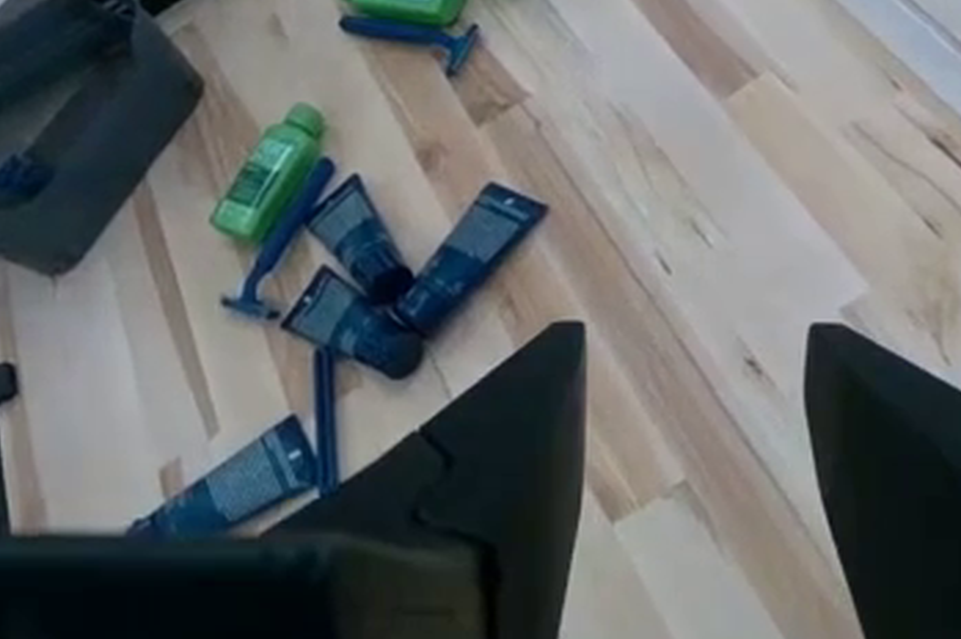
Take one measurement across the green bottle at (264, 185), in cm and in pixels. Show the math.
Real size ~ 10.0 cm
Edge pixels: (232, 235), (316, 109)
Apparent size = sqrt((316 - 232)**2 + (235 - 109)**2) = 151 px
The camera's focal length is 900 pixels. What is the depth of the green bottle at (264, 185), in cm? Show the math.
Depth = focal length * real size / apparent size = 900 * 10.0 / 151 = 59.6 cm
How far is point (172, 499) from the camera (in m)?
0.488
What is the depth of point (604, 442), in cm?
46.3
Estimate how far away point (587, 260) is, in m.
0.517
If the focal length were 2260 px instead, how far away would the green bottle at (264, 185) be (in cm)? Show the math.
Depth = focal length * real size / apparent size = 2260 * 10.0 / 151 = 149.7 cm
